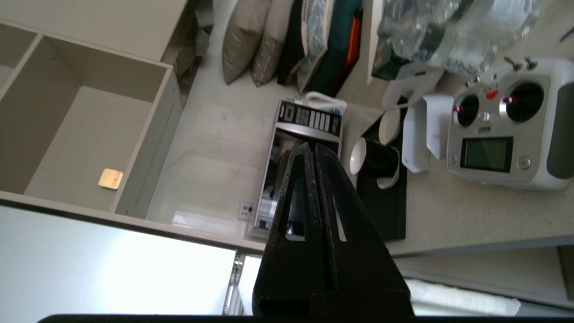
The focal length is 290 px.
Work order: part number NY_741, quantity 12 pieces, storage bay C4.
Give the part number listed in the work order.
NY_741

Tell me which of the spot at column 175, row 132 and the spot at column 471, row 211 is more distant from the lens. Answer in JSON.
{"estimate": "spot at column 175, row 132"}

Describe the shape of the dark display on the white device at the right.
The display is rectangular.

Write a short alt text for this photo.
A robot gripper points toward a cluttered surface with a cup, clear bottles, cushions and a white control device.

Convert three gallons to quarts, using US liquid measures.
Three US gallons equal 12 US quarts.

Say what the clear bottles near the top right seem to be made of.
They seem to be made of clear plastic.

